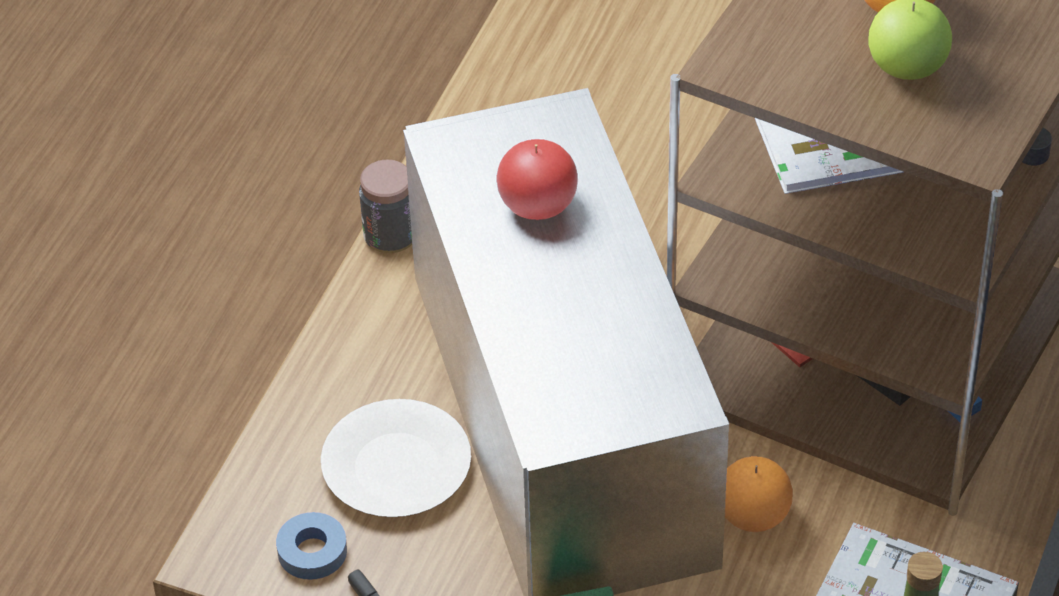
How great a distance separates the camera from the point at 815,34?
8.936 ft

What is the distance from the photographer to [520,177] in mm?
2848

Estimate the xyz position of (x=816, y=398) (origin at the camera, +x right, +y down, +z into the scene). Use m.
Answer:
(0.297, 0.104, 3.009)

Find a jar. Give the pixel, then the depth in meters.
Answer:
(386, 206), 3.121 meters

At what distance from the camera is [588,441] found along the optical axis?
2.708m

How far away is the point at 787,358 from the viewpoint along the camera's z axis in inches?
119.97

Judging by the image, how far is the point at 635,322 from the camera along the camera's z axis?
2805mm

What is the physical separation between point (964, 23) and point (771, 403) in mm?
486

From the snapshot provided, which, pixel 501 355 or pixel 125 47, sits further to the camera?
pixel 125 47

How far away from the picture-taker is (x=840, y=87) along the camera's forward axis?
8.779ft

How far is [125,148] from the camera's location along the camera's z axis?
4158 millimetres

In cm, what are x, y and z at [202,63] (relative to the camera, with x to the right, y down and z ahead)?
(-48.0, -34.4, 427.2)

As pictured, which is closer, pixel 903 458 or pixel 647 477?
pixel 647 477

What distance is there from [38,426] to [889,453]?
1327 millimetres

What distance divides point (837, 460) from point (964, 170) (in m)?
0.464

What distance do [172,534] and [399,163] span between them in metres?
0.778

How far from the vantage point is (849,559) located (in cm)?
281.4

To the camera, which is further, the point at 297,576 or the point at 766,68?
the point at 297,576
